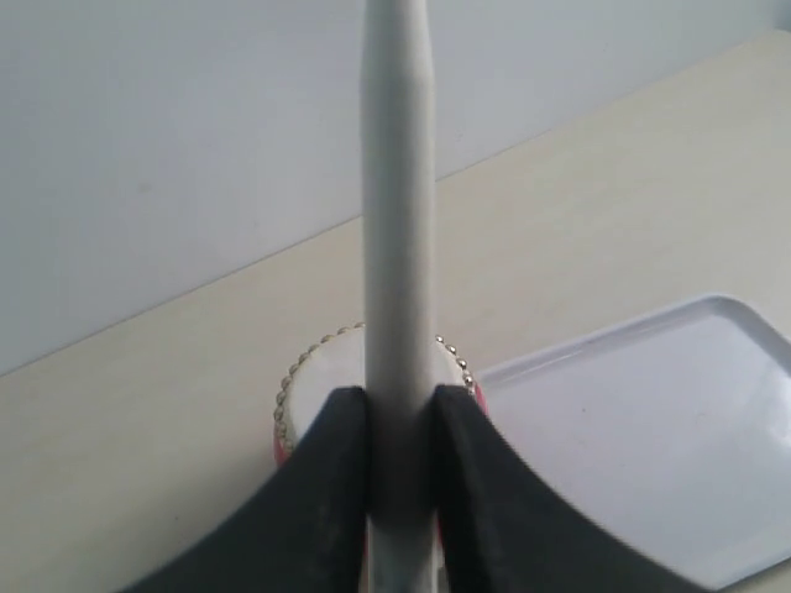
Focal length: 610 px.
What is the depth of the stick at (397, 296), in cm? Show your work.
Physical size ≈ 1.2 cm
Edges: (364, 296), (431, 296)
Apparent size = 431 - 364 = 67 px
Depth = focal length · physical size / apparent size = 610 · 1.2 / 67 = 10.9 cm
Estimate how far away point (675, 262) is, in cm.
55.9
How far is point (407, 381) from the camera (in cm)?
10.6
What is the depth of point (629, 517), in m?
0.393
